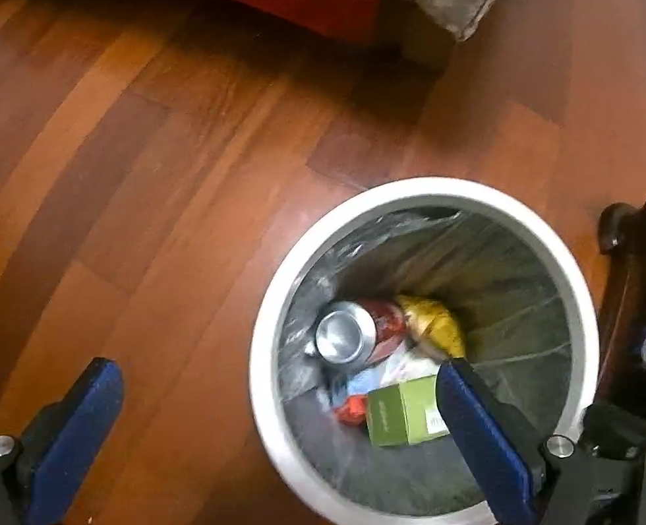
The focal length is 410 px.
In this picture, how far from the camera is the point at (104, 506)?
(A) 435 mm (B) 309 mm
A

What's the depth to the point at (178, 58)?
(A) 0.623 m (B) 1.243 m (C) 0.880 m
A

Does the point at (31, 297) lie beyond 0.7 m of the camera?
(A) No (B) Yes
A

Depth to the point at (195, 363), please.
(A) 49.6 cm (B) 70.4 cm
A

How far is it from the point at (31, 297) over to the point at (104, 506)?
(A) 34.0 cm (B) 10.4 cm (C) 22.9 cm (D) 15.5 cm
A

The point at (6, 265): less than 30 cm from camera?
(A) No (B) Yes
A

